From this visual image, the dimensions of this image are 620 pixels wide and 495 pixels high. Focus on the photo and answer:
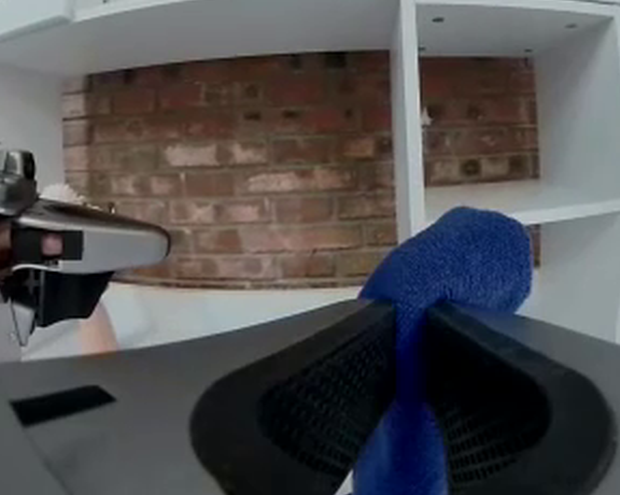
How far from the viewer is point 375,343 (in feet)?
0.332

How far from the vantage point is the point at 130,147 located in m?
0.690

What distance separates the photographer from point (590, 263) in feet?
1.184

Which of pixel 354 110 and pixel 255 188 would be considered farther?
pixel 255 188

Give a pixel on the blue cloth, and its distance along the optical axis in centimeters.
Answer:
(451, 267), 10.5 centimeters

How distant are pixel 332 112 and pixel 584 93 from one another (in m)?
0.444

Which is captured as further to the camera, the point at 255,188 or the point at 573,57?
the point at 255,188

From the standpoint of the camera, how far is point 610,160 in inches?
10.98

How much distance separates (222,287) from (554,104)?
0.731 metres

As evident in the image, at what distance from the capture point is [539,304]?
1.745 ft

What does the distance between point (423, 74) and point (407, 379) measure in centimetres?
59.0

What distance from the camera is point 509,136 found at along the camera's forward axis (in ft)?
1.775

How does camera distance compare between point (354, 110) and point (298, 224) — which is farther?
point (298, 224)

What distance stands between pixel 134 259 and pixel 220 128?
480 mm

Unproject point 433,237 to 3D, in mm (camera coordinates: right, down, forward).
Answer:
(43, -2, 111)

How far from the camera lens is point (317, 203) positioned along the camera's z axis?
651 mm

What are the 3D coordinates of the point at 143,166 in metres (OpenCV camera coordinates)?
(-0.364, -0.152, 0.697)

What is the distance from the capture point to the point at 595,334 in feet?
1.217
